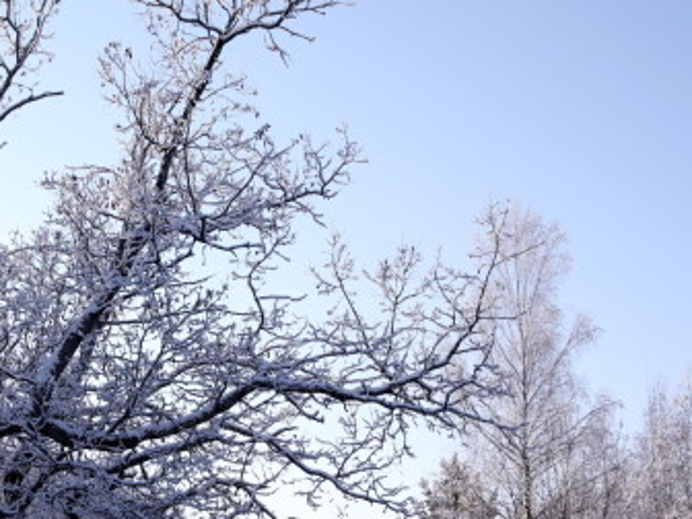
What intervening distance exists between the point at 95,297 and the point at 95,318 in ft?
1.41

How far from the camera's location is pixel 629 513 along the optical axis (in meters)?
22.3

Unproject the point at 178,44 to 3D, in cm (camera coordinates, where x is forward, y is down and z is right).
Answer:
(1052, -236, -186)

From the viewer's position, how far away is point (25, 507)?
7.75m

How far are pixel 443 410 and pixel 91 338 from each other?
3.41 m

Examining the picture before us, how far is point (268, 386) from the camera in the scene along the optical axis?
8.68 m

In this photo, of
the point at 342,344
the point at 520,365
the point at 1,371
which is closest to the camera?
the point at 1,371

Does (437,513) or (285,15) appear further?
(437,513)

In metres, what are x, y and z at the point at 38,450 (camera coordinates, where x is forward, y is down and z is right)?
(7.46, 1.56, -2.53)

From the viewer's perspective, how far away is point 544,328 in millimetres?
22542

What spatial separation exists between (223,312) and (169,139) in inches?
93.8

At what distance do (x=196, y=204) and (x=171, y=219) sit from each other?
2.16 ft

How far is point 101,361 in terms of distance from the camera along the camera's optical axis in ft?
26.1

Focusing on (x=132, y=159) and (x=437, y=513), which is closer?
(x=132, y=159)

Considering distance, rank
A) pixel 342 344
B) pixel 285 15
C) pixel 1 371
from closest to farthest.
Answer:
1. pixel 1 371
2. pixel 342 344
3. pixel 285 15

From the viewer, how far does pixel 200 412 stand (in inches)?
329

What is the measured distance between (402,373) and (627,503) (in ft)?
50.5

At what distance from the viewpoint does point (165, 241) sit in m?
8.45

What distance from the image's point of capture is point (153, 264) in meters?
8.26

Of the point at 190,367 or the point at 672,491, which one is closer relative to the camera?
the point at 190,367

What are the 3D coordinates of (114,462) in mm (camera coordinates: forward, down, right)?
(8000, 1774, -2030)

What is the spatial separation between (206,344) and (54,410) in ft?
4.94

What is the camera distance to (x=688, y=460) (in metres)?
25.5
